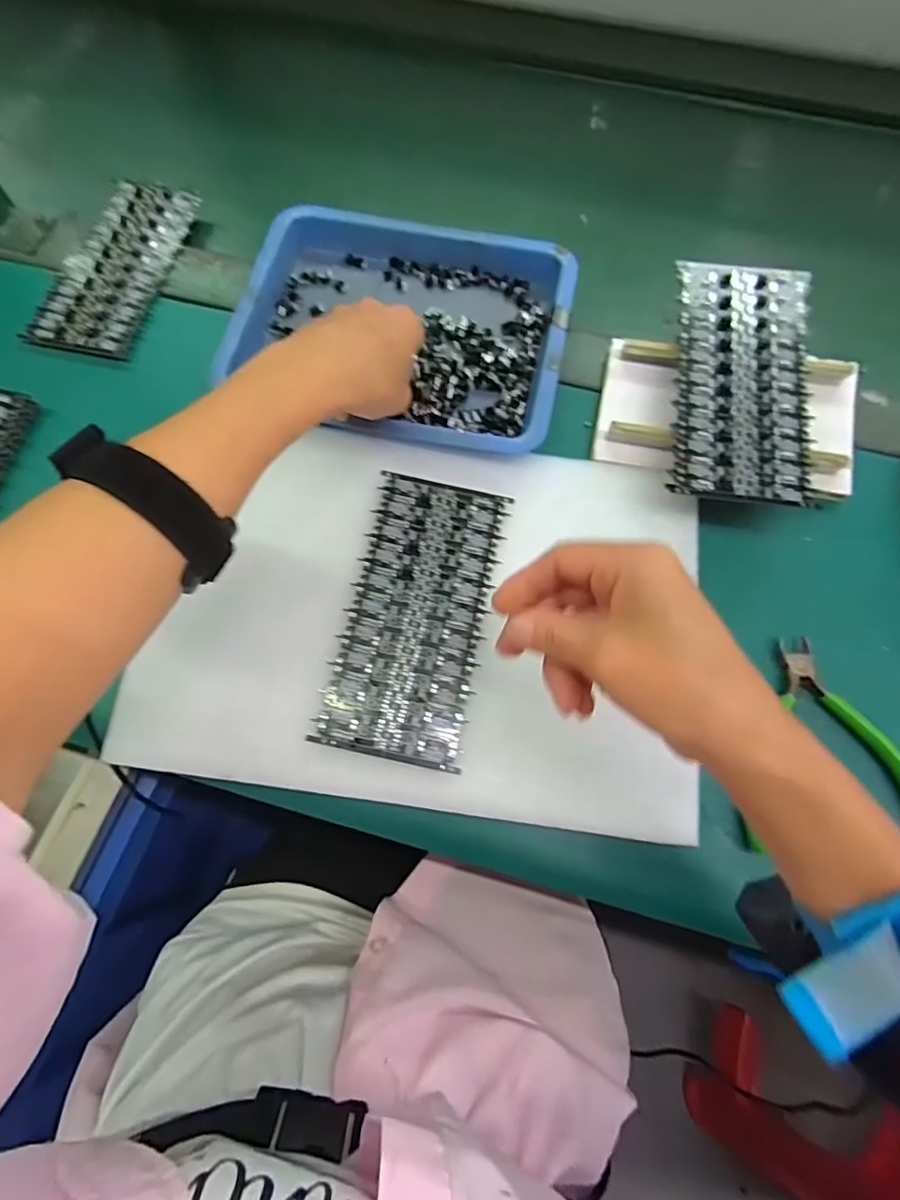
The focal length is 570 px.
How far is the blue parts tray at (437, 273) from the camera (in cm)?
38.6
